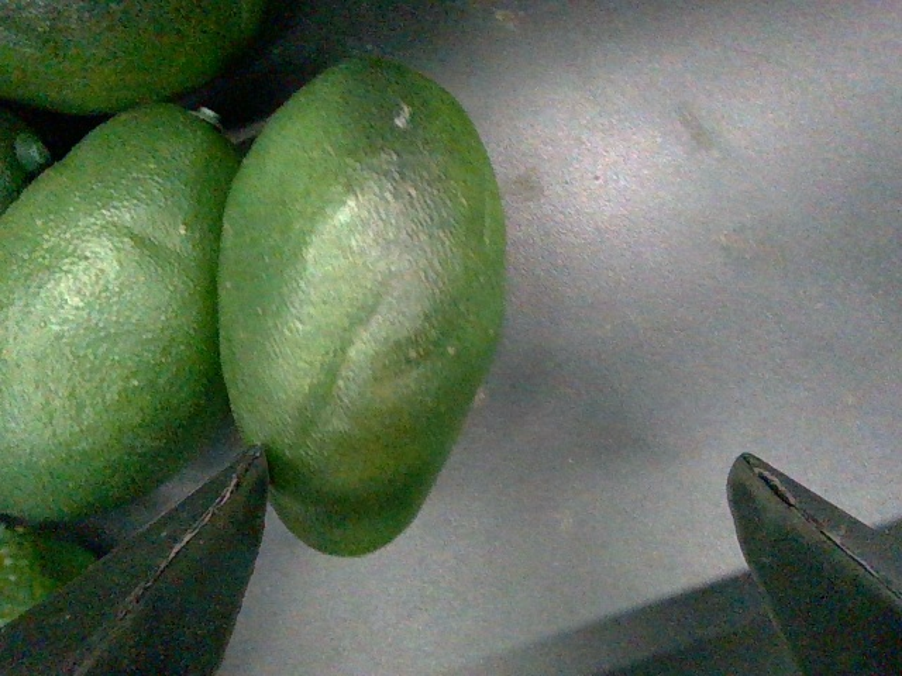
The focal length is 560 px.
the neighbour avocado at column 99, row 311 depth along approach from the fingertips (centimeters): 1.3
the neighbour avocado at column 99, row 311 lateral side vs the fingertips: left
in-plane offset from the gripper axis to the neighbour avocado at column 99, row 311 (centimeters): left by 7.1; up by 2.5
